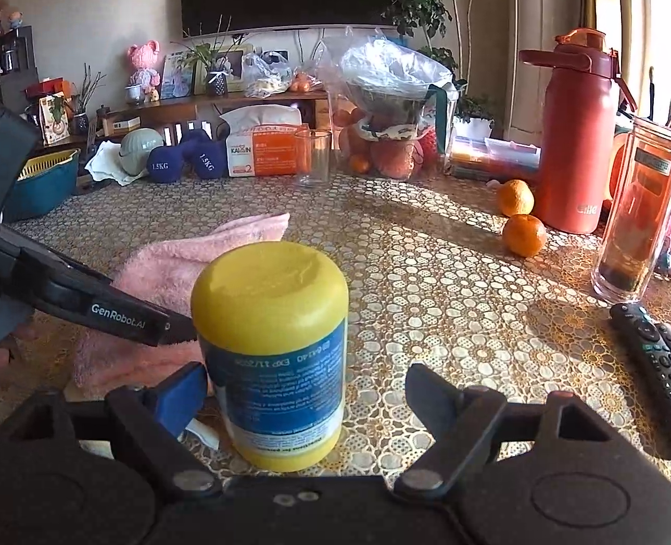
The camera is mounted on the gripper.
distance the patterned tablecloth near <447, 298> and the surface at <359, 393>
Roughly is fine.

5 inches

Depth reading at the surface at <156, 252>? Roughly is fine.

9 inches

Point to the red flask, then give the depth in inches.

<578, 142>, 16 inches

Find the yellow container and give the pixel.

<273, 340>

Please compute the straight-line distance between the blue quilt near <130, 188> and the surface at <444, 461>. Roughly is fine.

not in frame

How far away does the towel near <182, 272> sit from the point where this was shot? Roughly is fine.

9 inches

